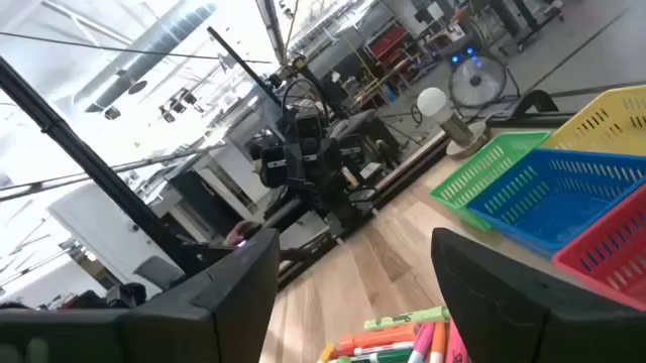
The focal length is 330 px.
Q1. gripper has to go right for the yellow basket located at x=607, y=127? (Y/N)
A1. Y

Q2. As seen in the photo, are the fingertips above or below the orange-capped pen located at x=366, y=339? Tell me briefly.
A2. In the photo, the fingertips are above the orange-capped pen located at x=366, y=339.

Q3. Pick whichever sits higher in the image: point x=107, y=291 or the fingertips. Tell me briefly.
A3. The fingertips are higher in the image.

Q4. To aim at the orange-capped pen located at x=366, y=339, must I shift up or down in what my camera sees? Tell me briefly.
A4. Shift down.

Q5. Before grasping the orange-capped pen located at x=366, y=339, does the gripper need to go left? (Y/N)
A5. N

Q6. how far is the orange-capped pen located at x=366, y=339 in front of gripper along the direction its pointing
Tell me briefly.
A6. Close to 21.8 cm.

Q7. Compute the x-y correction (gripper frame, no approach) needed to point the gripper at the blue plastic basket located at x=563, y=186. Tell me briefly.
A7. Move 27.4 cm to the right and 8.3 cm down.

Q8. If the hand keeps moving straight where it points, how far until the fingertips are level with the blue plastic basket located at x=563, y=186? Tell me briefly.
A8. 26.6 cm or so.

